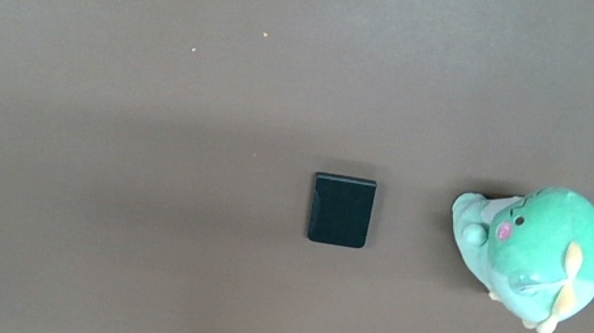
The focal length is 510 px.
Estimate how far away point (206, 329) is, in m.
0.695
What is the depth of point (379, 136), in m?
0.584
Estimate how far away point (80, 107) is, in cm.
61.2
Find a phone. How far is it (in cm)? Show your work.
Location: (341, 212)
Endpoints: (335, 244), (346, 177)
Size in the image = sqrt((346 - 335)**2 + (244 - 177)**2) = 68 px
Real size ~ 8.4 cm
Distance = focal length * real size / size in the image = 510 * 8.4 / 68 = 63.0 cm
